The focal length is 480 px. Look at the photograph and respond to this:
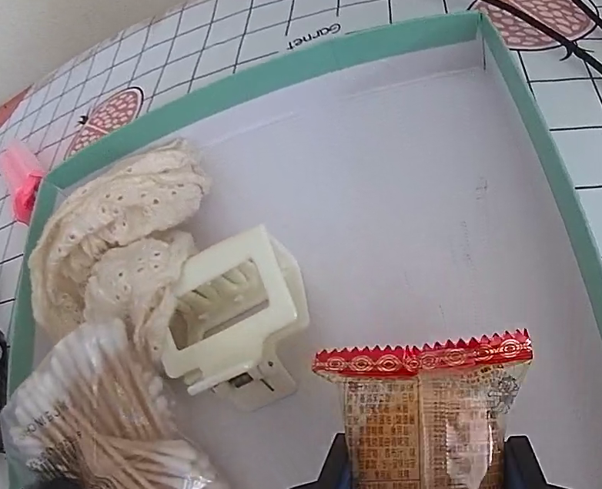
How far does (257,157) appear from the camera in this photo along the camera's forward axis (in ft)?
0.68

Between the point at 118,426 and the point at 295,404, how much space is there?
0.203 ft

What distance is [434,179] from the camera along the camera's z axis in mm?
170

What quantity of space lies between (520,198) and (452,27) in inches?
3.13

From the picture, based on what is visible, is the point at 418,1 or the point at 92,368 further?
the point at 418,1

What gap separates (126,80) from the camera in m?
0.30

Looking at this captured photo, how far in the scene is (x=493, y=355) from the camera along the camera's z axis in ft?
0.35

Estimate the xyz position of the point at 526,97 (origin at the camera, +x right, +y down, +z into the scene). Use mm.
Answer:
(73, -53, 143)

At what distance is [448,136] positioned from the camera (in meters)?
0.18

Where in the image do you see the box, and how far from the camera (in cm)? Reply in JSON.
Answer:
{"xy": [572, 212], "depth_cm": 12.0}

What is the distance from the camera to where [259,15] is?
0.28 meters

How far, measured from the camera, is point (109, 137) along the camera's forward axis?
0.722 feet

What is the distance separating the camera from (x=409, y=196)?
0.17 metres

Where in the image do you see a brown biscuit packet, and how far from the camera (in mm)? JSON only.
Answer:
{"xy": [426, 473], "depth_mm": 101}

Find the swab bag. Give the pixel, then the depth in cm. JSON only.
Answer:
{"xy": [110, 427], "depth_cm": 14.2}

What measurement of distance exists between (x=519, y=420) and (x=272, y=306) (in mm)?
82

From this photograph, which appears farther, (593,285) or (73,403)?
(73,403)

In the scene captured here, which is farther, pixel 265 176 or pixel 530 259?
pixel 265 176

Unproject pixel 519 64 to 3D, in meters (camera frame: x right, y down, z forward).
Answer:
(0.092, -0.085, 0.187)

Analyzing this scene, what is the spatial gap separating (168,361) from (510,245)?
120 mm
